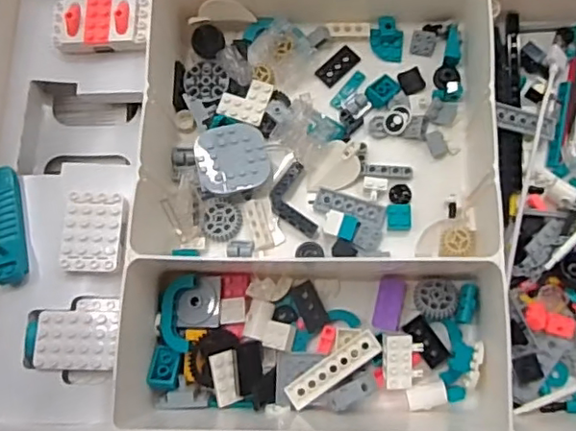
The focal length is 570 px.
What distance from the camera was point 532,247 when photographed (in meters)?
0.36

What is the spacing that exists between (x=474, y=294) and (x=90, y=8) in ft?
0.99

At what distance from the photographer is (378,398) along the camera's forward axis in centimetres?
35.9

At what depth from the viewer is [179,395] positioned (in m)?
0.36

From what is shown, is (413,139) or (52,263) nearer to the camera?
(52,263)

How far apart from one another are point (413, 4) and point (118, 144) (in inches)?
9.10

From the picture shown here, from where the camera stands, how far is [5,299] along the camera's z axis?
341 millimetres

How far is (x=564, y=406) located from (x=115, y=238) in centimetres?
29.0

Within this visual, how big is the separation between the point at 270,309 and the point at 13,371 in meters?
0.15

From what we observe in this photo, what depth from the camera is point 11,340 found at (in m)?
0.34

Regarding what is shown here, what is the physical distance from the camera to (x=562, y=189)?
36.4 centimetres

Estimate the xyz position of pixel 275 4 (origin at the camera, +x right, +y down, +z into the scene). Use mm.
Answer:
(-8, -159, 431)

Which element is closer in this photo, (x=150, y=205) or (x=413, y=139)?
(x=150, y=205)

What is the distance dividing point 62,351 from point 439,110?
0.28 m

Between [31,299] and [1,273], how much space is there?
2.2 cm

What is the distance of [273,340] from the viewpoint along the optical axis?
35.6 cm

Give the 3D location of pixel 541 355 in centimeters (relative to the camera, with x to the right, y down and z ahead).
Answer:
(15.9, 8.8, 34.7)

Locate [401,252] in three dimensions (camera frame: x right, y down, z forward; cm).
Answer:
(7.6, 2.5, 37.5)

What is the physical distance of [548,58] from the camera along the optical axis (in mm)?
383

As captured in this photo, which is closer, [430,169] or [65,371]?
[65,371]

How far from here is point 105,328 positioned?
326 mm
